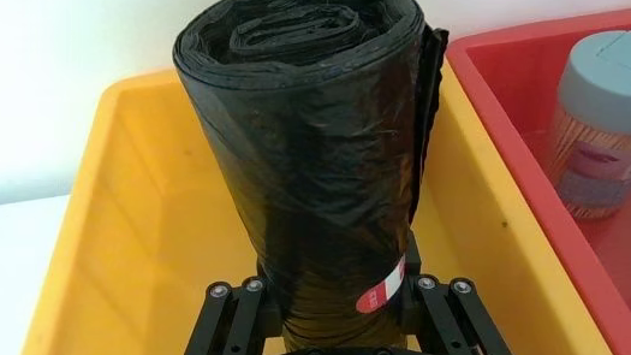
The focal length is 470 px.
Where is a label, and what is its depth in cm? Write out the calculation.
Pixel: (382, 290)
Edge pixels: (360, 312), (404, 271)
Size in pixels = √((404 − 360)² + (312 − 271)²) = 60 px
Actual size ≈ 1.8 cm
Depth = focal length × actual size ÷ size in pixels = 470 × 1.8 ÷ 60 = 14.1 cm
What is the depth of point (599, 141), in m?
0.21
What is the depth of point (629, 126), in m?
0.20
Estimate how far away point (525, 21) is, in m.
0.26
